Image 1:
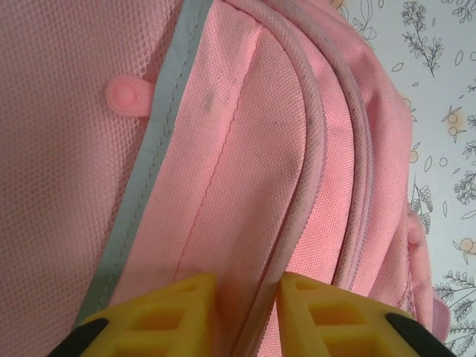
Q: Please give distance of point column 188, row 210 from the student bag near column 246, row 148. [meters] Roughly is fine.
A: 0.03 meters
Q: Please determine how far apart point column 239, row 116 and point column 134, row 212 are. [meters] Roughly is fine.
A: 0.04 meters
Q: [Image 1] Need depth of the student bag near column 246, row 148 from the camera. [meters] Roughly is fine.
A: 0.09 meters
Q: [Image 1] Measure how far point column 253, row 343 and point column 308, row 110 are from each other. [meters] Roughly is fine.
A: 0.07 meters
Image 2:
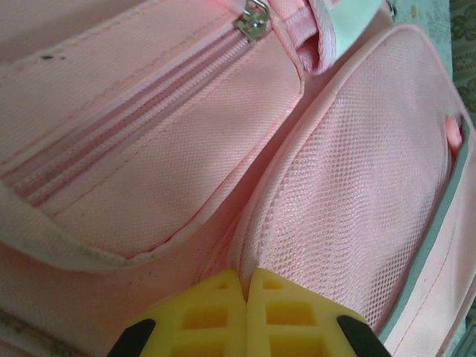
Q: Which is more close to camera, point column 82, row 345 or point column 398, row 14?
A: Point column 82, row 345
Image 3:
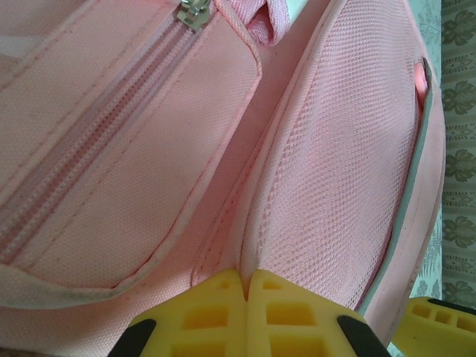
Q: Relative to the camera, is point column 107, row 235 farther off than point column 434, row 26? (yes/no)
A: No
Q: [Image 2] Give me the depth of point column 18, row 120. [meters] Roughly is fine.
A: 0.08 meters
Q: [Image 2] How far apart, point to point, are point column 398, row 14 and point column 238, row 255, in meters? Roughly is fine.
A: 0.45 meters
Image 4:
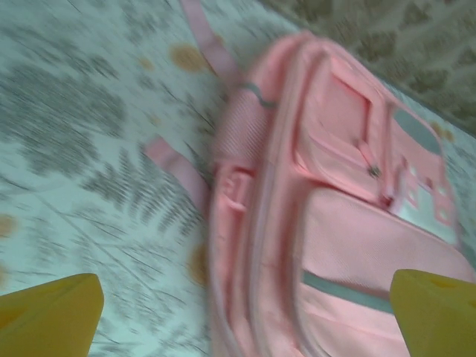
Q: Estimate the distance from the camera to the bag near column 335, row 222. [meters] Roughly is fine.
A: 0.26 meters
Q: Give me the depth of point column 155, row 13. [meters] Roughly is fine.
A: 0.34 meters
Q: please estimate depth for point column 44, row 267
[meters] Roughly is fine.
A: 0.23 meters
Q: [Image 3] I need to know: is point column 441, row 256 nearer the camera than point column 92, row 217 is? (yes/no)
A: No
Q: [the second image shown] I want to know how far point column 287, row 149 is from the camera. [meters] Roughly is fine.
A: 0.11 meters
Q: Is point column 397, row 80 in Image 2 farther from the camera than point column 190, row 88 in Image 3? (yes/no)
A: Yes
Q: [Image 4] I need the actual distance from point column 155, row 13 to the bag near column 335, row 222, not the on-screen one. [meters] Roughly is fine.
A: 0.31 meters
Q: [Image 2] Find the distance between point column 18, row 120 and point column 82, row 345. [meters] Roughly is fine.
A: 0.07 meters
